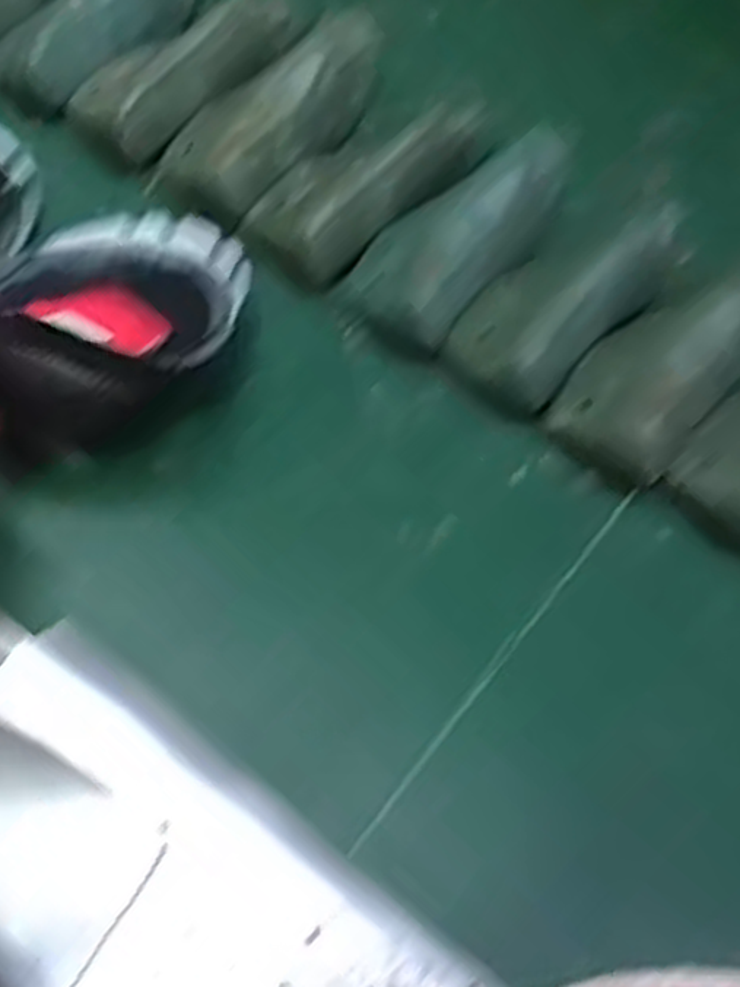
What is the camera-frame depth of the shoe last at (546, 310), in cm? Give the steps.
Opposite edges: (477, 393), (668, 205)
True size across the view ~ 16.0 cm
Size in pixels = sqrt((668 - 477)**2 + (393 - 205)**2) = 268 px
Focal length ~ 1110 px
Distance = focal length * true size / size in pixels = 1110 * 16.0 / 268 = 66.3 cm
